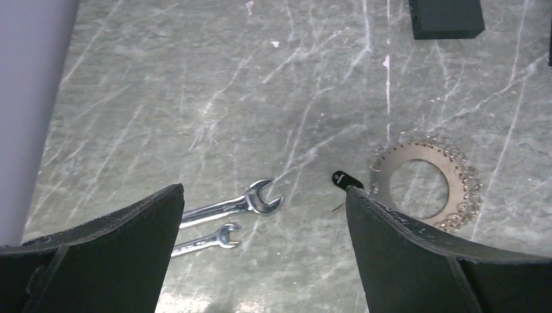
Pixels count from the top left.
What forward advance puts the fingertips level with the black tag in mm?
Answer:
Still 150mm.
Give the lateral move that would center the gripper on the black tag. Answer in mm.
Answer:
From here, 100mm to the right.
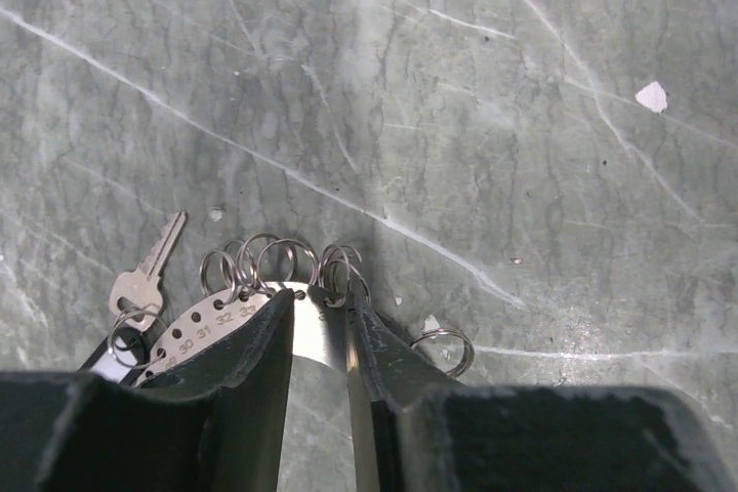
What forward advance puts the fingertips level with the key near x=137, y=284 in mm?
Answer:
Still 24mm.
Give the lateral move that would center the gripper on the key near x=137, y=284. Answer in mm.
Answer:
From here, 78mm to the left.
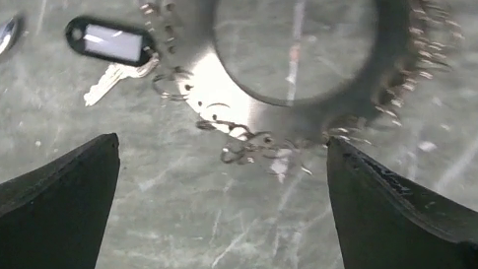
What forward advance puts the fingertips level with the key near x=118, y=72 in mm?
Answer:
Still 80mm.
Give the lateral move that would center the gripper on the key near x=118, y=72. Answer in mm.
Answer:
From here, 62mm to the left.
